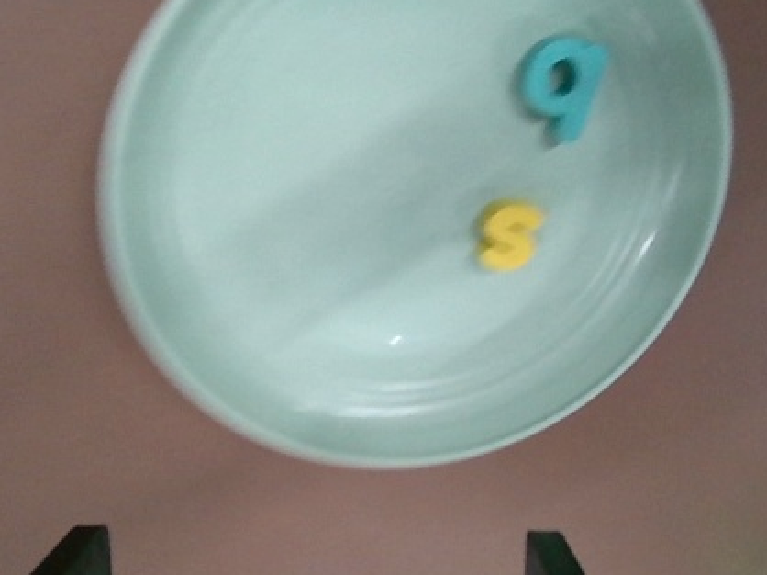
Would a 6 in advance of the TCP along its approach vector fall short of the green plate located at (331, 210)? no
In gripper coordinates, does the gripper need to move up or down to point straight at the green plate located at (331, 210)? up
